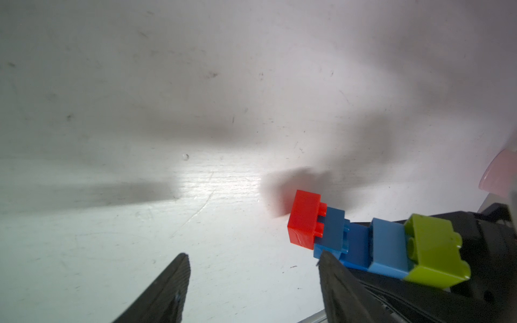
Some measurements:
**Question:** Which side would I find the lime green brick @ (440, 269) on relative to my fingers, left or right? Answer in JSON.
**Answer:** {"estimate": "right"}

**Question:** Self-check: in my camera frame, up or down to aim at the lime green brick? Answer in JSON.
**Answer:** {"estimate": "down"}

